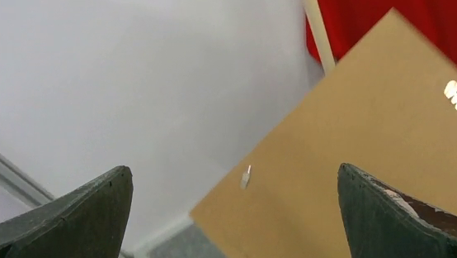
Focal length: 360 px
> Please estimate how far the brown backing board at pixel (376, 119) lies ahead of the gripper tips along its pointing axis. Use a full sentence.
Depth-wise, along the approach, the brown backing board lies in front of the fingers by 13.7 centimeters.
> Looking at this frame, should the TCP go left to align with the brown backing board? Yes or no?
no
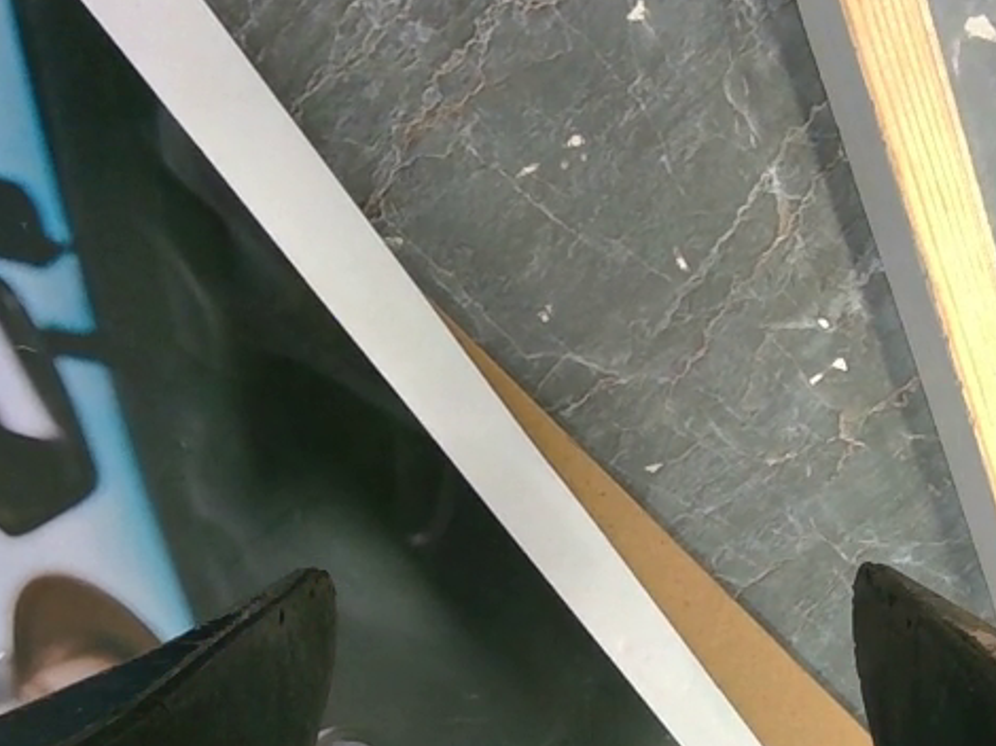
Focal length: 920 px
> Please estimate how far the white strip at pixel (147, 3) lies ahead of the gripper tips along its pointing axis. Use a full sentence.
Depth-wise, along the approach, the white strip at pixel (147, 3) lies in front of the fingers by 8.3 centimeters.
> Looking at this frame, should the TCP go left to align with the white strip at pixel (147, 3)? Yes or no?
yes
